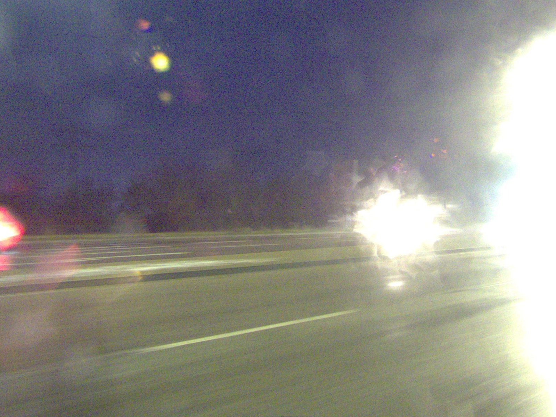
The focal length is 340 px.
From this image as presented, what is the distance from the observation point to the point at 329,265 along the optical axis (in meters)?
8.62

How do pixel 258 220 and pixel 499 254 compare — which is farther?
pixel 258 220

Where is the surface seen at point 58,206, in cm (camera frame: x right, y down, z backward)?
(-3336, -34, -5326)

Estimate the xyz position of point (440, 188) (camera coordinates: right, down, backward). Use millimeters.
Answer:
(23537, -2846, -48836)

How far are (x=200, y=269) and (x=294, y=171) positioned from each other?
41594mm

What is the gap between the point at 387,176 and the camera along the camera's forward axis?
1923 inches

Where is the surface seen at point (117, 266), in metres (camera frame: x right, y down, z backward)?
(-3.42, 1.19, -7.41)

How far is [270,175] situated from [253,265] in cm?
2869

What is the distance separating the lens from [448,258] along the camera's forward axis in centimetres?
986

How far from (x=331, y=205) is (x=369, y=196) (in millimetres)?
4958

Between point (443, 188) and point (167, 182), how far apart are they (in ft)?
124

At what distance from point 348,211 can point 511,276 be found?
31.6 m

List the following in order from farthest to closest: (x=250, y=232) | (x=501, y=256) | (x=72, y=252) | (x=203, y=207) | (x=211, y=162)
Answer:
(x=211, y=162) > (x=203, y=207) > (x=250, y=232) > (x=72, y=252) > (x=501, y=256)

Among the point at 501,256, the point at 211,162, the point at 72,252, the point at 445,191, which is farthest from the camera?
the point at 445,191

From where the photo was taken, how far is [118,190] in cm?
5657

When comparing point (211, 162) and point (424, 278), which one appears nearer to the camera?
point (424, 278)

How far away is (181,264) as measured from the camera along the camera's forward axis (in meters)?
7.66

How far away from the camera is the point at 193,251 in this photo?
10974mm

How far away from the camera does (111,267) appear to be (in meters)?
7.27

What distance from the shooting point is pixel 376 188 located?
4001cm

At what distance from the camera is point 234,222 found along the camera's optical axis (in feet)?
107

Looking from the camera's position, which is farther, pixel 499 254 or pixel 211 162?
pixel 211 162

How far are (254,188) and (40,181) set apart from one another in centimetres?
3867
